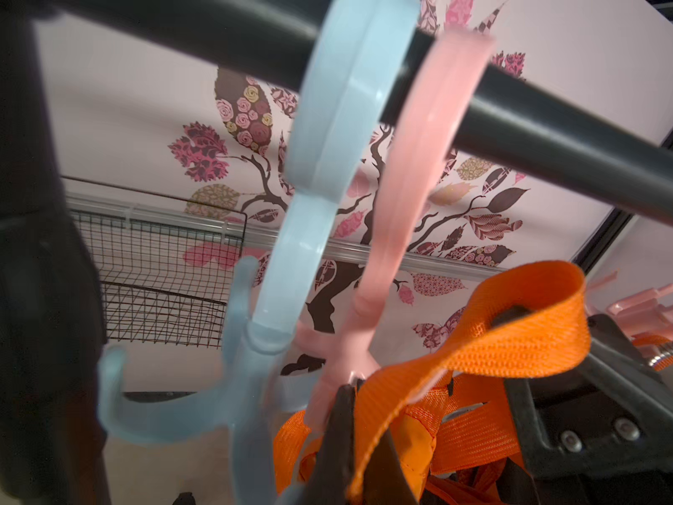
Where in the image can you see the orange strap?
(517, 315)

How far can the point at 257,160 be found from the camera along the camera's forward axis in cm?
45.2

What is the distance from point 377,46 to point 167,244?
0.541 m

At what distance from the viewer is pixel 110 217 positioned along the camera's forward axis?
1.472 feet

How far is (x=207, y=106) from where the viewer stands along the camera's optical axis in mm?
399

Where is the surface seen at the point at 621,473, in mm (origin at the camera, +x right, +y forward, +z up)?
(116, 111, -84)

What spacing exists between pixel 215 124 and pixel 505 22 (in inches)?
17.71

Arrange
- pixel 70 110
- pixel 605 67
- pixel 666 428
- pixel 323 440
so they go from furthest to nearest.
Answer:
pixel 605 67
pixel 70 110
pixel 666 428
pixel 323 440

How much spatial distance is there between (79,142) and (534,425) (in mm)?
557

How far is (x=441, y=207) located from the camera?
567mm

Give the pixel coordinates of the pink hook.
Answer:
[408,174]

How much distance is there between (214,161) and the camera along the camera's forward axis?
0.441 m

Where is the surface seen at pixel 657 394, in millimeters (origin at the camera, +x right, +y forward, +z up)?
(120, 101, -50)

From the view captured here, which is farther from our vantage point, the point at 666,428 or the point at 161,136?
the point at 161,136

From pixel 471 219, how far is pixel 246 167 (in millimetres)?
464

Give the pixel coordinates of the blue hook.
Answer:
[250,349]

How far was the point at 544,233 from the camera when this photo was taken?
66.5 centimetres

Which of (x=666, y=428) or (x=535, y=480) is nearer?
(x=666, y=428)

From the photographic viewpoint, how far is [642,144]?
2.51 inches

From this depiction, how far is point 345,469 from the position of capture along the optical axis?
64mm
